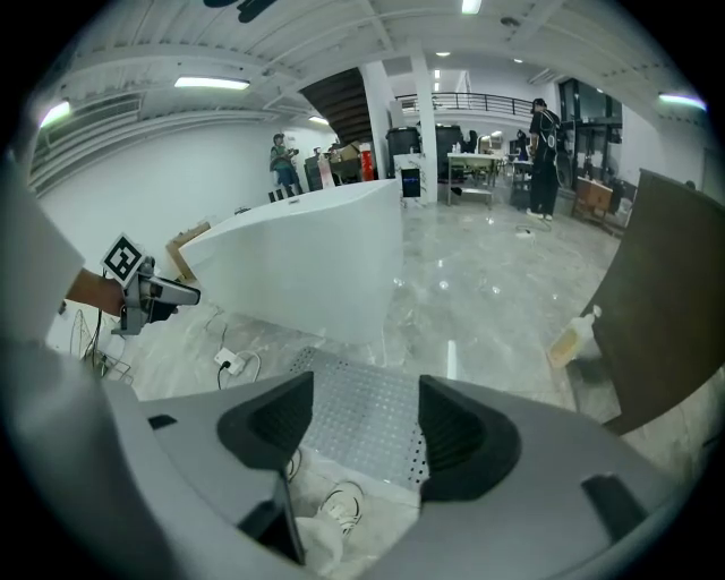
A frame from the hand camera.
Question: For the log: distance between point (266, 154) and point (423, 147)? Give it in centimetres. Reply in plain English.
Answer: Taking depth into account, point (266, 154) and point (423, 147) are 357.6 cm apart.

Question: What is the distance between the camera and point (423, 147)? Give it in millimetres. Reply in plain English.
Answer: From the lens, point (423, 147) is about 2146 mm away.

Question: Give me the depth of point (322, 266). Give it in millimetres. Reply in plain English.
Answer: The distance between the lens and point (322, 266) is 499 mm.

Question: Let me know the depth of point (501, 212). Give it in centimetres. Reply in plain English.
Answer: The estimated depth of point (501, 212) from the camera is 198.3 cm.

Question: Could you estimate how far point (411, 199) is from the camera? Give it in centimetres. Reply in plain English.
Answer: Looking through the camera, point (411, 199) is about 240.3 cm away.

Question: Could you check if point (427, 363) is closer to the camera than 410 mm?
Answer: No

